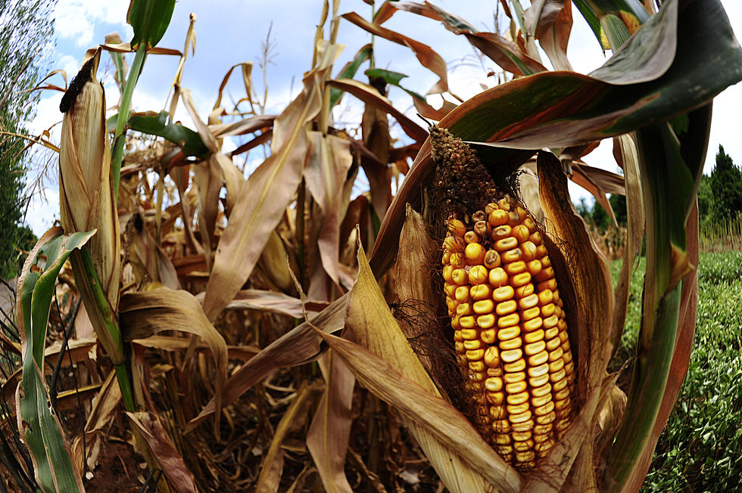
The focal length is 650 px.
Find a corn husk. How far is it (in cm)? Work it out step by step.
Location: (91, 193)
Opposite edges: (86, 61), (116, 361)
Span in the image = √((116 - 86)² + (361 - 61)²) = 301 px
True span ≈ 24.8 cm
Depth = focal length · true span / span in the image = 650 · 24.8 / 301 = 53.6 cm
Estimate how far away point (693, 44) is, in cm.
36.2
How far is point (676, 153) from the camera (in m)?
0.391
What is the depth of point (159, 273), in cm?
79.9
